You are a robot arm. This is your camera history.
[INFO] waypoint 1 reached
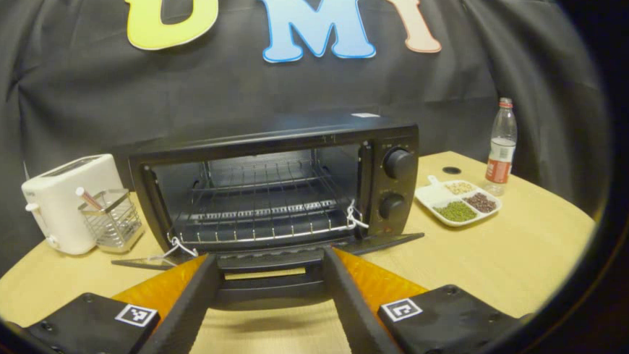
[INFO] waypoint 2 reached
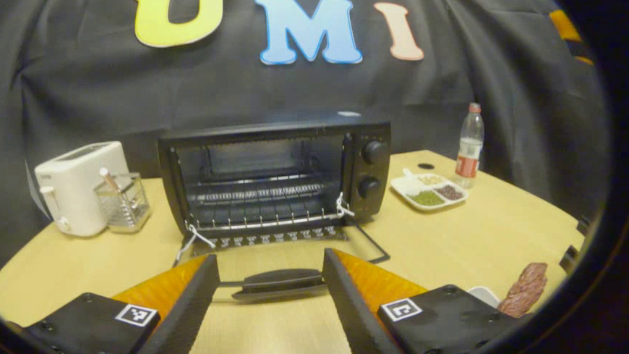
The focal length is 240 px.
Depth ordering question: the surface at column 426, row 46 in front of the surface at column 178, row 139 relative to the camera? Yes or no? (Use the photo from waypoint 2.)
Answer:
No.
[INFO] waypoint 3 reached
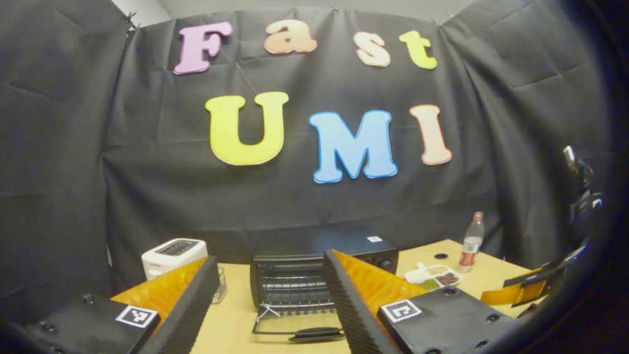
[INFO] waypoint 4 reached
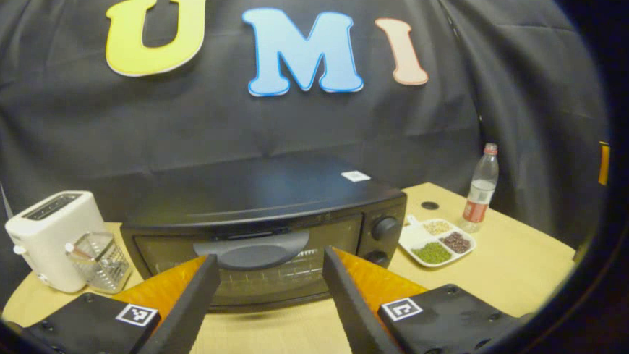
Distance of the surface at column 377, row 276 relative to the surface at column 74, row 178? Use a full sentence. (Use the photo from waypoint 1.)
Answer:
The segment joining the surface at column 74, row 178 and the surface at column 377, row 276 has a length of 19.3 inches.
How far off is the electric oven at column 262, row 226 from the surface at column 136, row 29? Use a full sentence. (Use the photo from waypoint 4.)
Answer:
The distance separating the surface at column 136, row 29 and the electric oven at column 262, row 226 is roughly 28.1 inches.
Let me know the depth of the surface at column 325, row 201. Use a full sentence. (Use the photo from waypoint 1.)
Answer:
From where the picture was taken, the surface at column 325, row 201 is about 15.9 inches away.
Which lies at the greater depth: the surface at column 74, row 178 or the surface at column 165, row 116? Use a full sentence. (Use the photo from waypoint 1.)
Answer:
Between the surface at column 74, row 178 and the surface at column 165, row 116, the more distant from the lens is the surface at column 165, row 116.
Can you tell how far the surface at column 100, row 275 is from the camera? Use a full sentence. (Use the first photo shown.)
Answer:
Relative to the camera, the surface at column 100, row 275 sits at a depth of 9.0 inches.
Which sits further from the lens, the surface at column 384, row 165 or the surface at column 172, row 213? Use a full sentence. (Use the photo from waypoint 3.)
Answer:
Of the surface at column 172, row 213 and the surface at column 384, row 165, the camera is farther from the surface at column 384, row 165.
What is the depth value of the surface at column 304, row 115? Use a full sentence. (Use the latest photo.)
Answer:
Relative to the camera, the surface at column 304, row 115 sits at a depth of 25.8 inches.
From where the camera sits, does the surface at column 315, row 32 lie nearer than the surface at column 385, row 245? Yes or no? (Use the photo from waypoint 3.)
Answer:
No.
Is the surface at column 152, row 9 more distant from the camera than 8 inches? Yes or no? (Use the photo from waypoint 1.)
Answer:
Yes.
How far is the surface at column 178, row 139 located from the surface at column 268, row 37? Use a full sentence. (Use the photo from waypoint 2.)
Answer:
The segment joining the surface at column 178, row 139 and the surface at column 268, row 37 has a length of 22.0 inches.
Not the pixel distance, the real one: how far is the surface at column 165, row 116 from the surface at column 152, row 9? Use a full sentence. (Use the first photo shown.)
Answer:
The real-world distance between the surface at column 165, row 116 and the surface at column 152, row 9 is approximately 16.4 inches.
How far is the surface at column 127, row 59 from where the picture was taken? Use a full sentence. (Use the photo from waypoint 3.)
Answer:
Relative to the camera, the surface at column 127, row 59 sits at a depth of 30.3 inches.
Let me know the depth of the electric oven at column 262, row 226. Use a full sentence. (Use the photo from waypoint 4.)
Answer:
The electric oven at column 262, row 226 is at a depth of 9.2 inches.
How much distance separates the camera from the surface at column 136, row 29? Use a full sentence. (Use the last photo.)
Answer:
The distance from the camera to the surface at column 136, row 29 is 15.1 inches.
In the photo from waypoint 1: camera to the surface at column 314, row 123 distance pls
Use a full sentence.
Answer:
The camera's distance to the surface at column 314, row 123 comes out to 11.4 inches.
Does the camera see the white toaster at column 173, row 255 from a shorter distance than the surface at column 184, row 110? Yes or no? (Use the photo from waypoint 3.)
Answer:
Yes.
